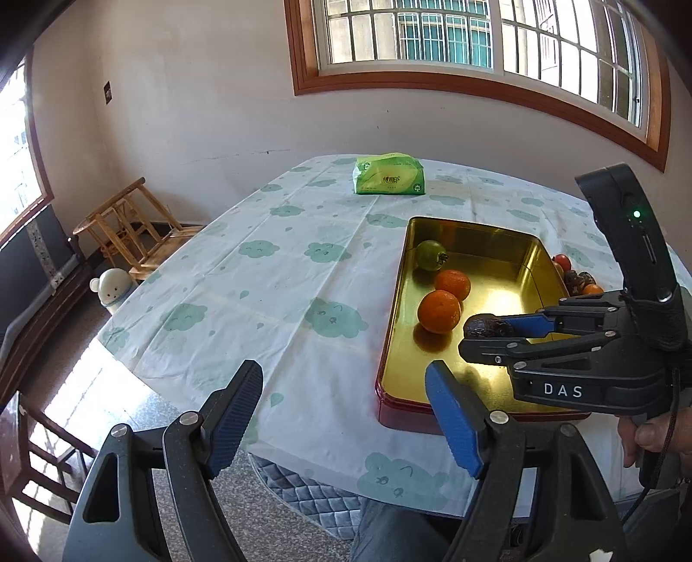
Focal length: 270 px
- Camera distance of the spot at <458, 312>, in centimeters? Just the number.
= 22.7
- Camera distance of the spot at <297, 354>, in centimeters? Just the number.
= 23.6
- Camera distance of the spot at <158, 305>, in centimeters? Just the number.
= 29.8
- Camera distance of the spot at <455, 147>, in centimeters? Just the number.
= 76.4
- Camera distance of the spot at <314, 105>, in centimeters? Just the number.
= 84.4
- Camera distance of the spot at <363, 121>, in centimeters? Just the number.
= 82.8
